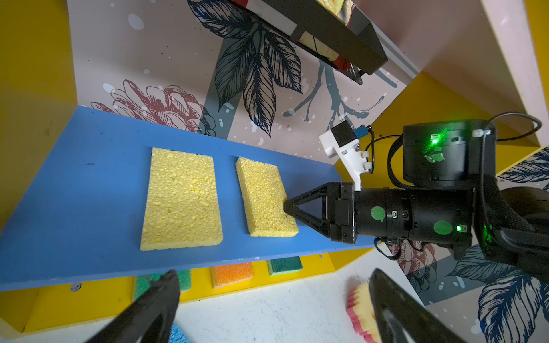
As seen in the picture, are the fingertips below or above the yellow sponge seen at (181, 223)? below
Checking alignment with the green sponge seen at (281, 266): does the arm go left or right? right
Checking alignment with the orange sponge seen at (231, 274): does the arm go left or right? left
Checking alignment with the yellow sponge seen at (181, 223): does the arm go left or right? left
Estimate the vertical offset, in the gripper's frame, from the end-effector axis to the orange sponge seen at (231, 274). down: 0.201 m
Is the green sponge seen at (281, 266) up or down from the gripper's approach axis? down
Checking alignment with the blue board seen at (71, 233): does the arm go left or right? left
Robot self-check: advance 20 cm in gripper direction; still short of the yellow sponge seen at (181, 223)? no
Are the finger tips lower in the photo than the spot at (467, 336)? no
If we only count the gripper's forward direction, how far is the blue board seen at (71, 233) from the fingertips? 0.064 m
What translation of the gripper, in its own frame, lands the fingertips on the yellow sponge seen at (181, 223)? left: 0.093 m, down: 0.051 m, forward: 0.095 m
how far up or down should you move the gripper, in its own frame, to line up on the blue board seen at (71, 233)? down: 0.034 m
